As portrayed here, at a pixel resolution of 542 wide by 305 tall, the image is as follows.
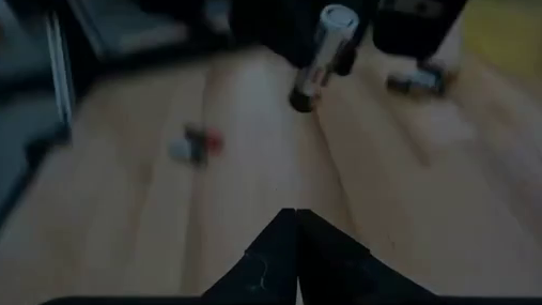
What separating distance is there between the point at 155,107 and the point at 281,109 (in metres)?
0.177

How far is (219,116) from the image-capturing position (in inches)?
16.38

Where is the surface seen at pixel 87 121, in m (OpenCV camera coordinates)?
(-0.253, -0.042, 0.466)

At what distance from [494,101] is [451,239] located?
18.4 centimetres

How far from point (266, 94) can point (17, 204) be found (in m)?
0.303

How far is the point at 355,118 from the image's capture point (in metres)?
0.368

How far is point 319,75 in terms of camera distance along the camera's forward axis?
145mm

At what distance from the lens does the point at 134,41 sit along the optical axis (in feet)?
2.039

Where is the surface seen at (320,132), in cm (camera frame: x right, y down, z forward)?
(5.0, -2.1, 35.9)

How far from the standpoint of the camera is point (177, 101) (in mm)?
465

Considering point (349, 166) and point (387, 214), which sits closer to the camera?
point (387, 214)

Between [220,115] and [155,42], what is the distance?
269 millimetres

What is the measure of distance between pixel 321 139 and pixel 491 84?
19.5cm

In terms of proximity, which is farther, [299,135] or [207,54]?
[207,54]

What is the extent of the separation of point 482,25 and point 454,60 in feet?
0.148

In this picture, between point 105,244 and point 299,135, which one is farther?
point 299,135

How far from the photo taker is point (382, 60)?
0.453m

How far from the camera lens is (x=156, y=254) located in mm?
273

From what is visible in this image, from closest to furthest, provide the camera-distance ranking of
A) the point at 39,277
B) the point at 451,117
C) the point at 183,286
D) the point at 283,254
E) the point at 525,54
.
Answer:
the point at 283,254 < the point at 183,286 < the point at 39,277 < the point at 451,117 < the point at 525,54

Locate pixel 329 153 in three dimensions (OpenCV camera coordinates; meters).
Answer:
(0.056, 0.001, 0.332)

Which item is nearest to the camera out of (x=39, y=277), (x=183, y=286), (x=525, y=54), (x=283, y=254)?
(x=283, y=254)

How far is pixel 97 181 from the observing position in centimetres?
35.9

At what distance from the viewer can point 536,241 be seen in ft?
0.753
